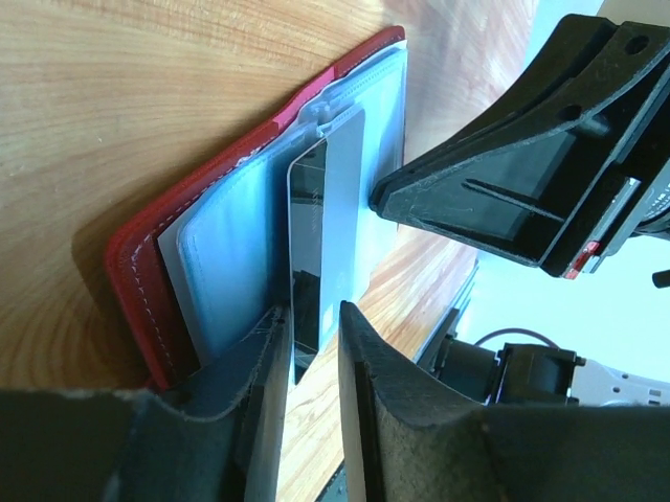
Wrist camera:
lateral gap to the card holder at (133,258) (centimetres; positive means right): -3.5
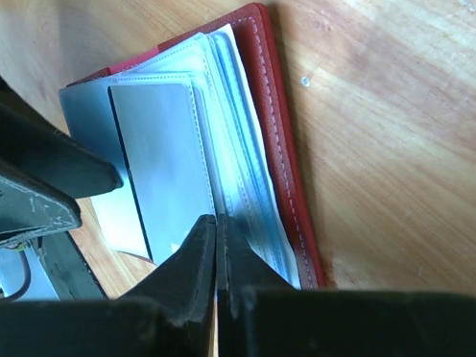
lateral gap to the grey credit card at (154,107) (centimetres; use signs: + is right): -1.8
